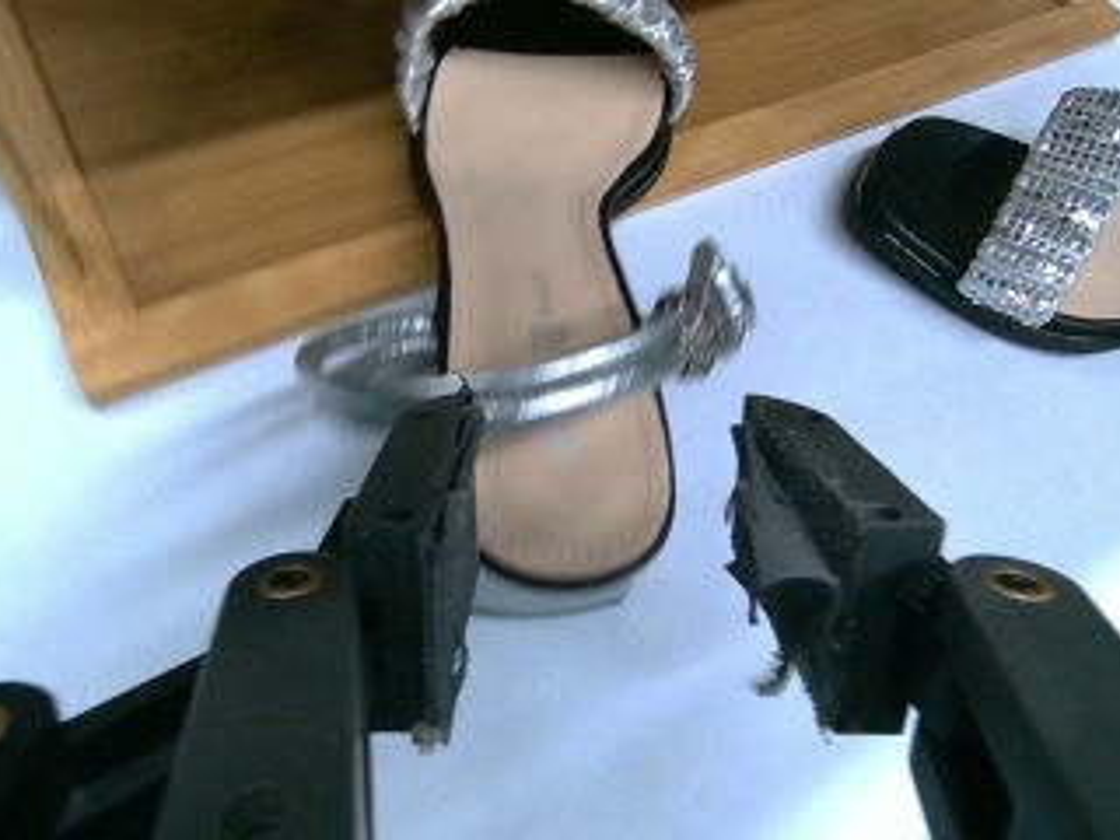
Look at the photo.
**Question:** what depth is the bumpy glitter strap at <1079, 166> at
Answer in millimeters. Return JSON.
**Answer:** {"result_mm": 245}

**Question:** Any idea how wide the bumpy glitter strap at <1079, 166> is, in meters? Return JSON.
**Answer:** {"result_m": 0.029}

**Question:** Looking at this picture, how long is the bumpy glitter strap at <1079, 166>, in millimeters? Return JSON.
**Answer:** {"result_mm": 87}

